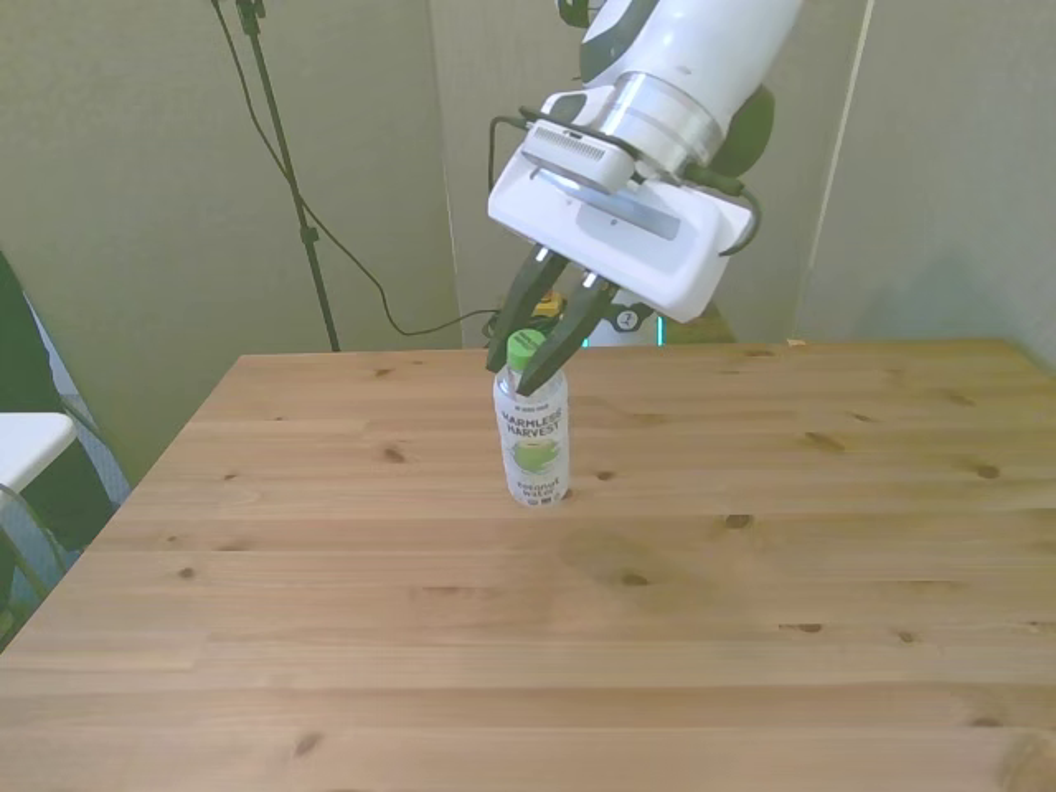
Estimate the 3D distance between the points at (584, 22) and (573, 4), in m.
0.030
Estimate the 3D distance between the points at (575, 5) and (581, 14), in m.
0.013
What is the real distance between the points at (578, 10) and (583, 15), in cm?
0.9
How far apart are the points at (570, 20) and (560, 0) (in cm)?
2.6
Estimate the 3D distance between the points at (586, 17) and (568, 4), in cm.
2.8
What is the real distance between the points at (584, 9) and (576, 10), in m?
0.011
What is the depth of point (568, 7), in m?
0.813
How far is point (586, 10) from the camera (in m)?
0.810
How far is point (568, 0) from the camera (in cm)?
80.6
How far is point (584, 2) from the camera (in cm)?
79.9
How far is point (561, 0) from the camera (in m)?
0.815
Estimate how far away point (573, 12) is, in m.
0.817
